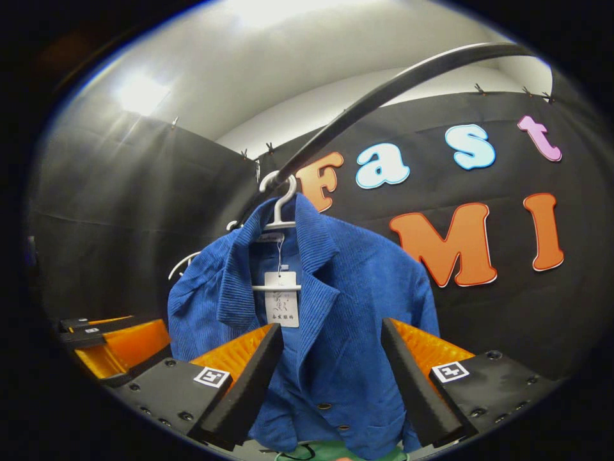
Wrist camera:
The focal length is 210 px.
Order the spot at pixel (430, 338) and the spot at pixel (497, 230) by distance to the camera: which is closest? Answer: the spot at pixel (430, 338)
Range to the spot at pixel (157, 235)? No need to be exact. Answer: approx. 0.81 m
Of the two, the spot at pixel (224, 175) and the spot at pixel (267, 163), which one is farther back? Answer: the spot at pixel (267, 163)
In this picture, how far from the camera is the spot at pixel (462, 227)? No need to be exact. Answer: approx. 0.58 m
